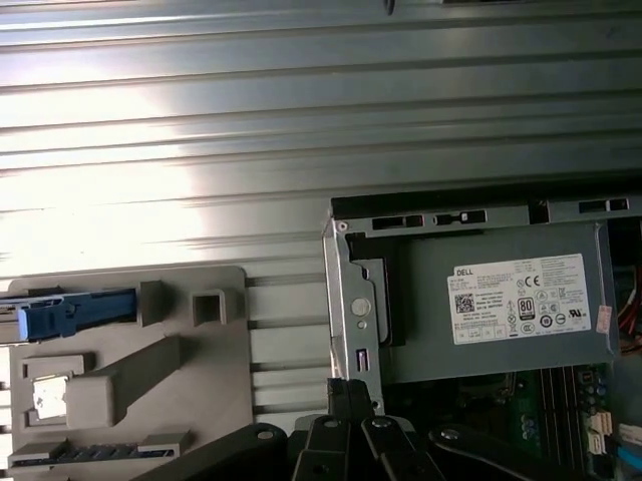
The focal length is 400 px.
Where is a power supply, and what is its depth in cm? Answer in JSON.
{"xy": [502, 312], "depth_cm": 21.7}
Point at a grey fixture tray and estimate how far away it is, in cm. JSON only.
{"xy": [150, 402], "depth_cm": 36.2}
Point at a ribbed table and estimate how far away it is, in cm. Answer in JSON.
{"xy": [302, 120], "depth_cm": 38.1}
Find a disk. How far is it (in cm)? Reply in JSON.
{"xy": [74, 314], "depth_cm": 24.6}
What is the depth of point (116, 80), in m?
0.379
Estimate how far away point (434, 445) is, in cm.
10.3
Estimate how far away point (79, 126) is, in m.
0.376
